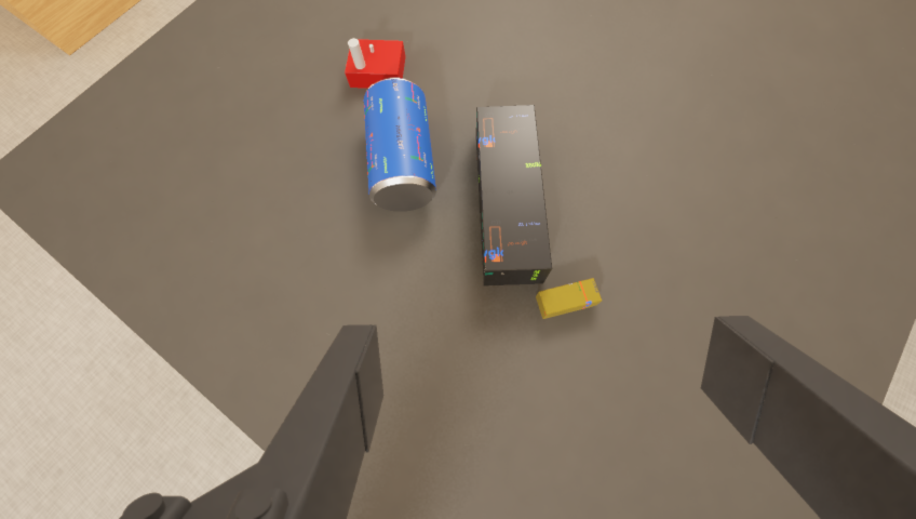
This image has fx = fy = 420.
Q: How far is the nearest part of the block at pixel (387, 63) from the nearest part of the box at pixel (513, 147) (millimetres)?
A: 111
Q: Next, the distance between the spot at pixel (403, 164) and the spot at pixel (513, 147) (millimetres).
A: 110
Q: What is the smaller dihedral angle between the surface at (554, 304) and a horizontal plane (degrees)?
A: 0
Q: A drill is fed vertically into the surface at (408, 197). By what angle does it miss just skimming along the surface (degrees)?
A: 0
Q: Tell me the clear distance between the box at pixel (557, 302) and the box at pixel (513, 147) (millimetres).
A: 11
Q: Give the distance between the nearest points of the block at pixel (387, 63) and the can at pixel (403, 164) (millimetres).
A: 40
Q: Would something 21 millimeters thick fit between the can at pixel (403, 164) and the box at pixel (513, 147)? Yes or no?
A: yes
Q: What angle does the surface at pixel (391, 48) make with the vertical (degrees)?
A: 90
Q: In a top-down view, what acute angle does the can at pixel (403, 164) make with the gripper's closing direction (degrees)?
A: 84
